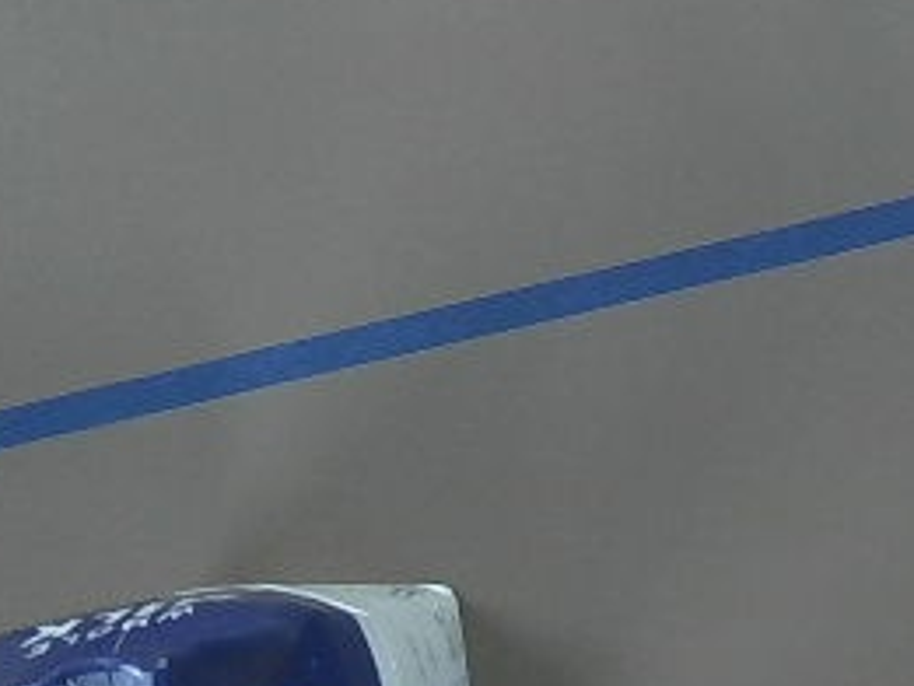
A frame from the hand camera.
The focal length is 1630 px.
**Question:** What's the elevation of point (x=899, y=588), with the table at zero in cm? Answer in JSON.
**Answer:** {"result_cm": 0.0}

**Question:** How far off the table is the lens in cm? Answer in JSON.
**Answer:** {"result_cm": 41.7}

